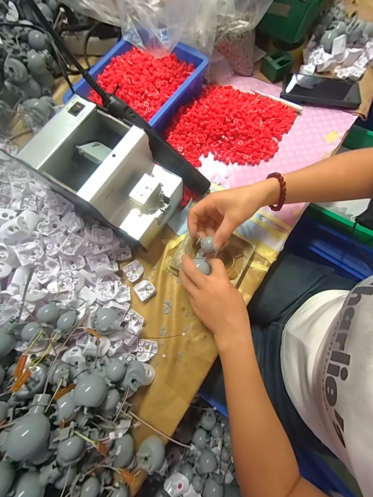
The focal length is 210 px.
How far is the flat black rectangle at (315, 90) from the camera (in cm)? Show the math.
Edge pixels: (283, 87), (360, 96)
True span ~ 17.0 cm
Apparent span = sqrt((360 - 283)**2 + (96 - 87)**2) = 78 px
Distance = focal length * true span / apparent span = 210 * 17.0 / 78 = 45.8 cm
